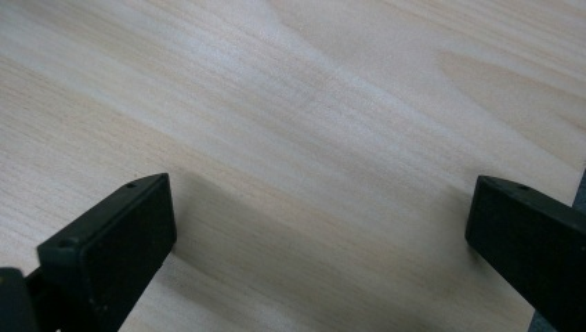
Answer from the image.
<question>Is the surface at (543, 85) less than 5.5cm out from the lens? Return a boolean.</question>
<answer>False</answer>
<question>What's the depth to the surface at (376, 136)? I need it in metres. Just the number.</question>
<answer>0.102</answer>
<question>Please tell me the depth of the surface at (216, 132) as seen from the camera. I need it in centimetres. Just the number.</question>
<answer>10.2</answer>
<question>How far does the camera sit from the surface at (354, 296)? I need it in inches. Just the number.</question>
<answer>3.8</answer>
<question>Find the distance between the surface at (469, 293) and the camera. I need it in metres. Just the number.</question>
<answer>0.096</answer>
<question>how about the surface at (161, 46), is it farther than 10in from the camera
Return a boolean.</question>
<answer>False</answer>
